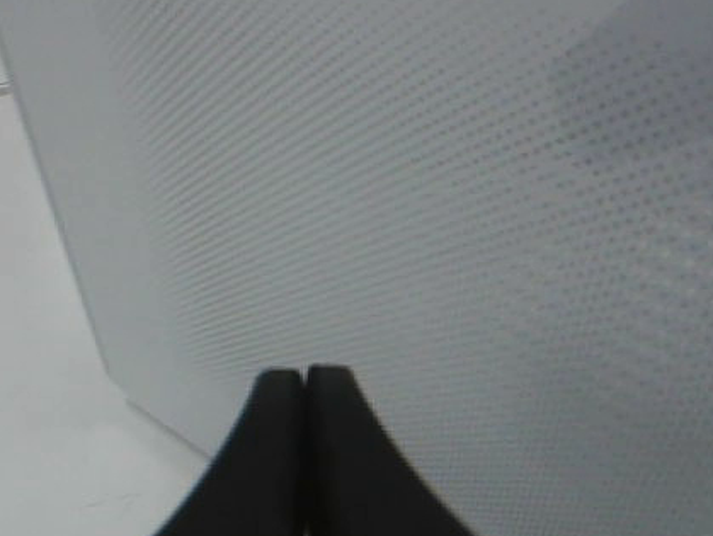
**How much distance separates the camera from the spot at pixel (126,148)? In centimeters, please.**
22.8

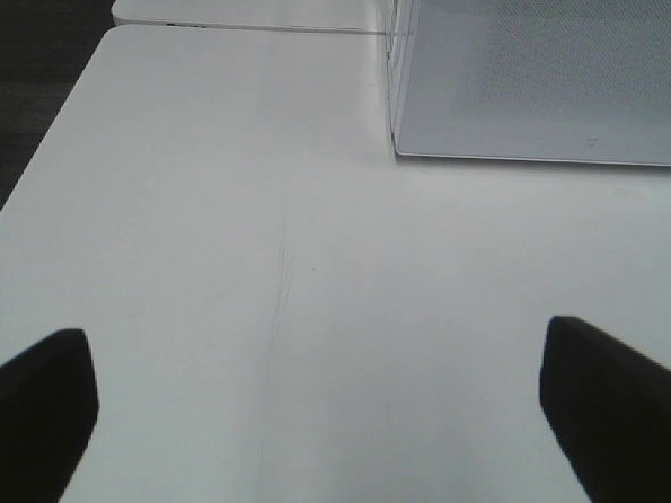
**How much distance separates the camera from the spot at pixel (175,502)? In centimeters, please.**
33.6

